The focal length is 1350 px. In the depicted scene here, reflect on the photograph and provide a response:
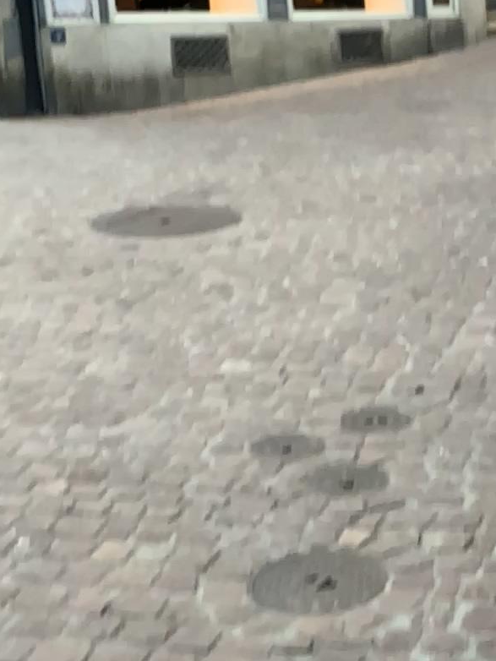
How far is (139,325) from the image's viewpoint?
15.5ft

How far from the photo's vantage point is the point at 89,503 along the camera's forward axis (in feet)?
10.9

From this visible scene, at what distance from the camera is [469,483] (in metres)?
3.24

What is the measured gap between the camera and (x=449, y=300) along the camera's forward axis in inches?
189

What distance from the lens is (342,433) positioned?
3645mm

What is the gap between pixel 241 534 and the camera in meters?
3.08

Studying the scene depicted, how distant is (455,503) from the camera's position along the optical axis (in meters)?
3.15

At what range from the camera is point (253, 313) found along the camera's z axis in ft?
15.8

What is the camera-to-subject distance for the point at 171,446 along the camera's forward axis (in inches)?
143
